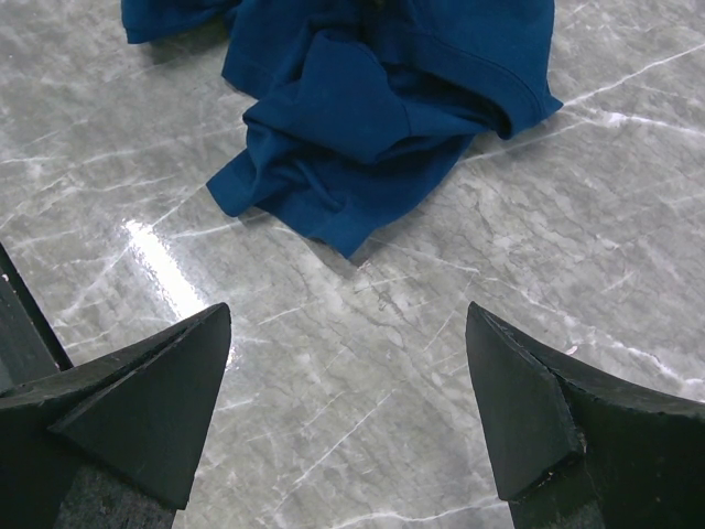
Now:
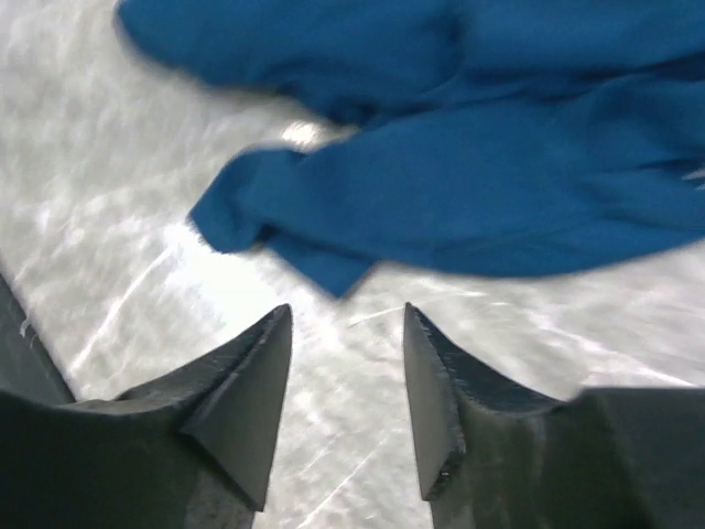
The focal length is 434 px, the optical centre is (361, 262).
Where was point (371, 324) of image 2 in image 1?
[377, 291]
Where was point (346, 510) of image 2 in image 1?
[344, 466]
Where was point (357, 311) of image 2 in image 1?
[364, 277]
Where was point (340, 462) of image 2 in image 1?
[341, 419]
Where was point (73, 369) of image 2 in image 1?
[62, 322]
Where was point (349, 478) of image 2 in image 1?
[348, 435]
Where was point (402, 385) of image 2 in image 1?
[402, 349]
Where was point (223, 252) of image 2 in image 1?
[233, 216]
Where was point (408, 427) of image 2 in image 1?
[407, 387]
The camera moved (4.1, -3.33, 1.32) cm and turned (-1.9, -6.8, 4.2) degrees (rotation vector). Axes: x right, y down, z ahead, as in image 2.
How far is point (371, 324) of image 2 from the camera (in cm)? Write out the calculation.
In image 1: (377, 291)
Lens distortion: small
With the camera's turn undone = (377, 291) rotated by (1.9, 6.8, -4.2) degrees = (431, 274)
Parallax in x = 431 - 371 = 60 px
Pixels from centre = 431 - 361 = 70 px
Depth = (focal length × move right - pixels from centre × move ahead) / parallax = (434 × 4.1 - 70 × 1.32) / 60 = (1779.4 - 92.4) / 60 = 1687 / 60 = 28.1 cm
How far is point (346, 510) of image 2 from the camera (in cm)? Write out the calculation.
In image 1: (344, 466)
Lens distortion: small
With the camera's turn undone = (344, 466) rotated by (1.9, 6.8, -4.2) degrees = (410, 448)
Parallax in x = 410 - 346 = 64 px
Pixels from centre = 410 - 361 = 49 px
Depth = (focal length × move right - pixels from centre × move ahead) / parallax = (434 × 4.1 - 49 × 1.32) / 64 = (1779.4 - 64.68) / 64 = 1714.72 / 64 = 26.8 cm
